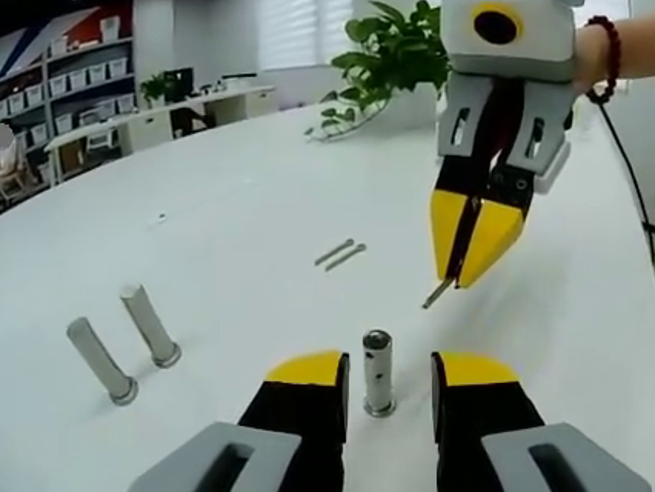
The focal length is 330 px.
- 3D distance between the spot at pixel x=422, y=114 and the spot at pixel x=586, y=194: 48.4cm
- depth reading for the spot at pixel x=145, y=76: 394.8cm
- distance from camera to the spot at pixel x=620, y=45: 13.0cm
